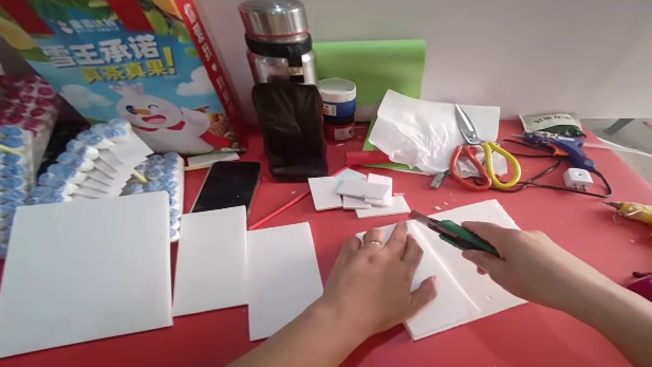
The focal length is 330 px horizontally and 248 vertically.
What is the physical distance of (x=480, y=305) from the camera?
30.5cm

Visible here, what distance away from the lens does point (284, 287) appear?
348 millimetres

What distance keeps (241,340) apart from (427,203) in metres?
0.304

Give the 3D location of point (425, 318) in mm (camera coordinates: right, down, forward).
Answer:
(98, 179, 297)

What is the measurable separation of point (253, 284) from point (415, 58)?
1.383 feet

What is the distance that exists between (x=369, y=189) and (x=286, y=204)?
113 millimetres

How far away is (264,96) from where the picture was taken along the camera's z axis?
2.994ft

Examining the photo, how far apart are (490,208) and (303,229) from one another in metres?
0.256

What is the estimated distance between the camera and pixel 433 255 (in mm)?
354

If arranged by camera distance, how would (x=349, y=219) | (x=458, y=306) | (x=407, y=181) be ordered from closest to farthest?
(x=458, y=306)
(x=349, y=219)
(x=407, y=181)

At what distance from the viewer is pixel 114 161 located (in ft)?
1.421

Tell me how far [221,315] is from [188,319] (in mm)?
33

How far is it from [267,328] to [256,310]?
0.088ft

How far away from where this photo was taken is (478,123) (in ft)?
1.705

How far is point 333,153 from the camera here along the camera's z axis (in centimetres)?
53.9

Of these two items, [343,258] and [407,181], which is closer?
[343,258]

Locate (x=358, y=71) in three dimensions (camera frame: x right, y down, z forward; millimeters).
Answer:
(50, -208, 494)

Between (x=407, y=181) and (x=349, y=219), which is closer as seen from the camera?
(x=349, y=219)

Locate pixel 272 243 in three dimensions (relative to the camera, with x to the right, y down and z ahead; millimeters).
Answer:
(-63, 95, 398)

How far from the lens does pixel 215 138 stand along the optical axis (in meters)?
0.512

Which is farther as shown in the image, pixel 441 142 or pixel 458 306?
pixel 441 142

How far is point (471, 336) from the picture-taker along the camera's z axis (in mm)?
284

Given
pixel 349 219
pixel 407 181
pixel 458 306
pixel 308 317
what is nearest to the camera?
pixel 308 317
